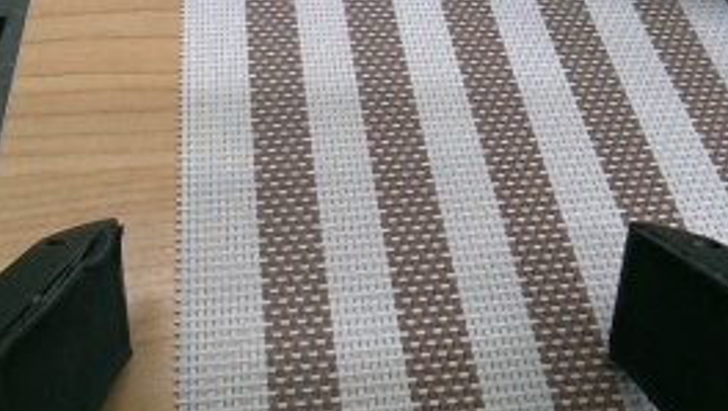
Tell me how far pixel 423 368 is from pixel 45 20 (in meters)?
0.11

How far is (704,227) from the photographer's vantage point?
11.6cm

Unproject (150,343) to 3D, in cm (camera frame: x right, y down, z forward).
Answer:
(-3.6, 2.3, 9.7)

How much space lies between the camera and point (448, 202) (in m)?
0.12

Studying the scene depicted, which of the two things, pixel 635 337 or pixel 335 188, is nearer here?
pixel 635 337

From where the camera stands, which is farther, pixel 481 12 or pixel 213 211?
pixel 481 12

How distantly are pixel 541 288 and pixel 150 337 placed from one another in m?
0.07

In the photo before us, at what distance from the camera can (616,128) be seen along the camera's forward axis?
0.417ft

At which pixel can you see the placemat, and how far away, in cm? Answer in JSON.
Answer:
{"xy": [503, 166], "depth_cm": 12.0}

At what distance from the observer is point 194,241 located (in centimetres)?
10.7

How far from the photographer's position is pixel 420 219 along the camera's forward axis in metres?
0.11

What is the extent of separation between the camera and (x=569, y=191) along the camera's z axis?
0.12m

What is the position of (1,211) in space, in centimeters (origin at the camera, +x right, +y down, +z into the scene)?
(-6.8, 0.1, 10.7)

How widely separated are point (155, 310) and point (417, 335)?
0.04m

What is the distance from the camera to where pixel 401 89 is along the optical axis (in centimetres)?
12.8

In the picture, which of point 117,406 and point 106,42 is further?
point 106,42

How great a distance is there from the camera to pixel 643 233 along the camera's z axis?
8.6 centimetres
